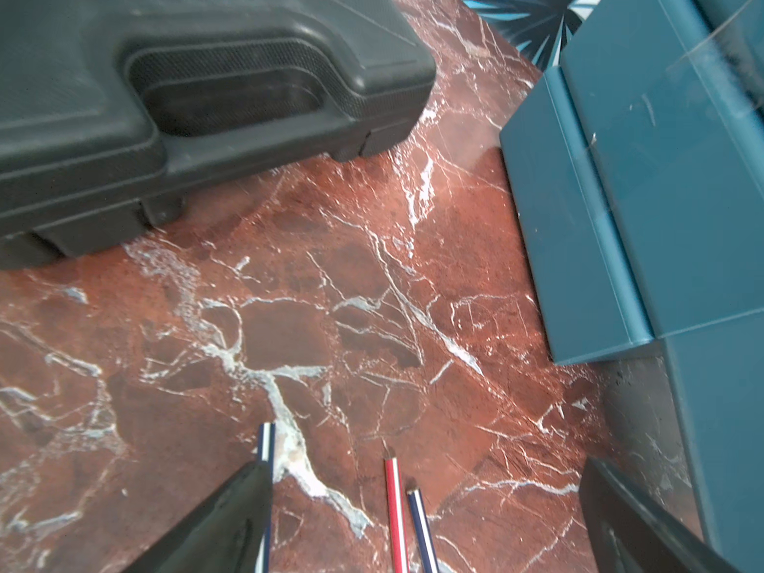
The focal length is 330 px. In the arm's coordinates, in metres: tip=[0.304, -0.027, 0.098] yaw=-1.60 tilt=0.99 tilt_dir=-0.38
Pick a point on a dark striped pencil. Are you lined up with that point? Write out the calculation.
Dark striped pencil: at (422, 528)
Spot straight below the gripper: (345, 462)
Error right in the image: about 0.041 m
Error up in the image: about -0.028 m
Image right, in the arm's axes = (cos(yaw), sin(yaw)) = (cos(-1.60), sin(-1.60)) = (-0.029, -1.000)
Image up, in the arm's axes = (-sin(yaw), cos(yaw)) = (1.000, -0.029)
Move = error right * image right + error up * image up = 0.041 * (-0.029, -1.000) + (-0.028) * (1.000, -0.029) = (-0.029, -0.040) m
Target = tip + move = (0.304, -0.027) + (-0.029, -0.040) = (0.275, -0.067) m
Distance to move = sqrt((-0.029)^2 + (-0.040)^2) = 0.049 m
Lined up (within 0.02 m)? 0.049 >= 0.02, so no
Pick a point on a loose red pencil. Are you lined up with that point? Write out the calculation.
Loose red pencil: at (395, 508)
Spot straight below the gripper: (345, 462)
Error right in the image: about 0.027 m
Error up in the image: about -0.019 m
Image right, in the arm's axes = (cos(yaw), sin(yaw)) = (cos(-1.60), sin(-1.60)) = (-0.029, -1.000)
Image up, in the arm's axes = (-sin(yaw), cos(yaw)) = (1.000, -0.029)
Move = error right * image right + error up * image up = 0.027 * (-0.029, -1.000) + (-0.019) * (1.000, -0.029) = (-0.020, -0.026) m
Target = tip + move = (0.304, -0.027) + (-0.020, -0.026) = (0.284, -0.053) m
Distance to move = sqrt((-0.020)^2 + (-0.026)^2) = 0.033 m
Lined up (within 0.02 m)? 0.033 >= 0.02, so no
